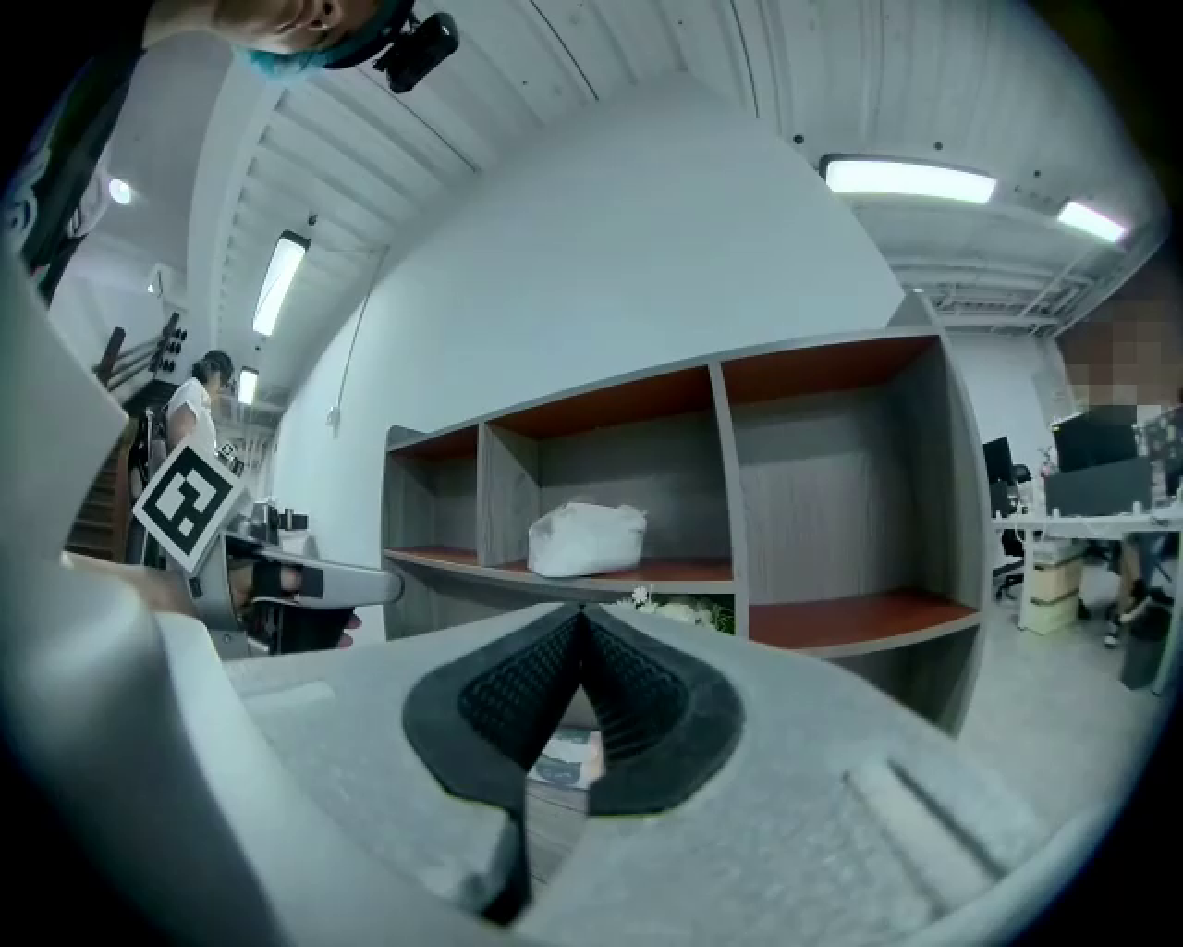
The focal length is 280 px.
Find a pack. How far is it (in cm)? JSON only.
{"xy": [585, 539], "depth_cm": 29.0}
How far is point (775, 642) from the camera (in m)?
0.205
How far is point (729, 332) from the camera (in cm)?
36.9
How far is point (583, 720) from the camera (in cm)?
37.4
